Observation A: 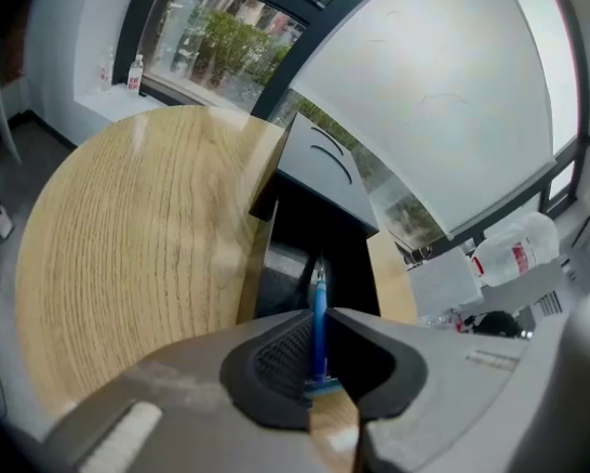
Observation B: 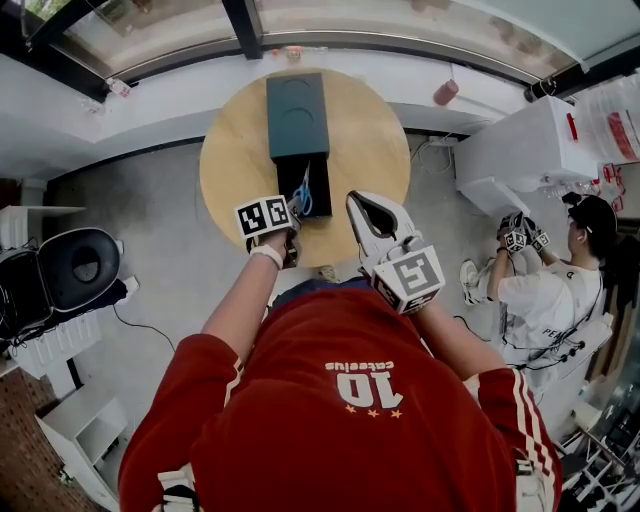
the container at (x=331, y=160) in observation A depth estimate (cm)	23
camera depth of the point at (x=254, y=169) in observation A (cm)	24
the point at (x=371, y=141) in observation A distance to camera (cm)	67
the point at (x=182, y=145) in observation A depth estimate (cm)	18
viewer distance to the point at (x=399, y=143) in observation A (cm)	64
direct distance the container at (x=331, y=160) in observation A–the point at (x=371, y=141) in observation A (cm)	65
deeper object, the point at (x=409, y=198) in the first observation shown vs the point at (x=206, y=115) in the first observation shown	point at (x=409, y=198) in the first observation shown
